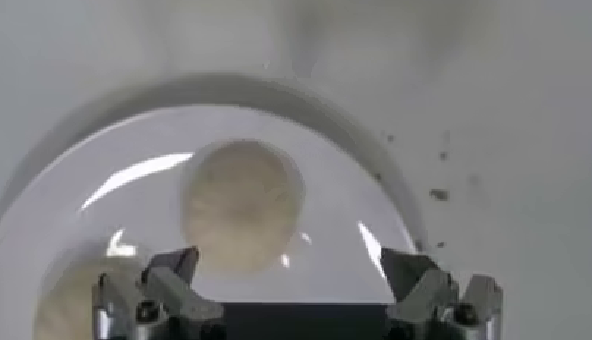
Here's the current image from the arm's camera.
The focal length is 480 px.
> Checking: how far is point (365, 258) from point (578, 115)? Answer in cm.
19.3 cm
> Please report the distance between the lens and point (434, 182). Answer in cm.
36.1 cm
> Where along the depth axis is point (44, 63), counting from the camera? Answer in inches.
12.3 in
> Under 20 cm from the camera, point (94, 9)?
no
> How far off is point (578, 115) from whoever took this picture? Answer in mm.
369 mm
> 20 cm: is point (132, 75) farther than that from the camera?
yes
